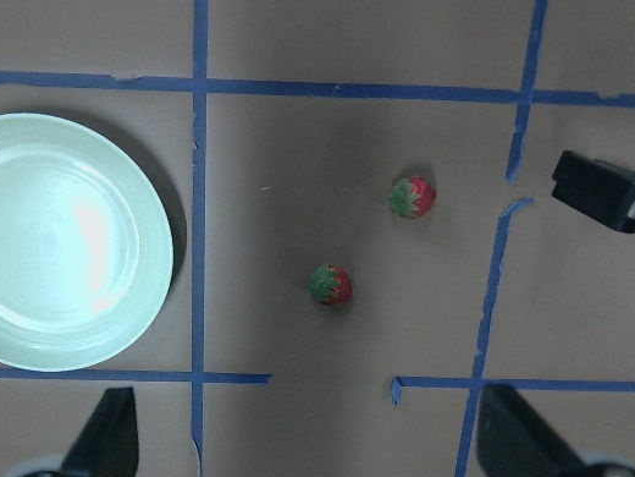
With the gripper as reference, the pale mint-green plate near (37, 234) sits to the left.
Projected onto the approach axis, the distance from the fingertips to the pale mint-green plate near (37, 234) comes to 28.0cm.
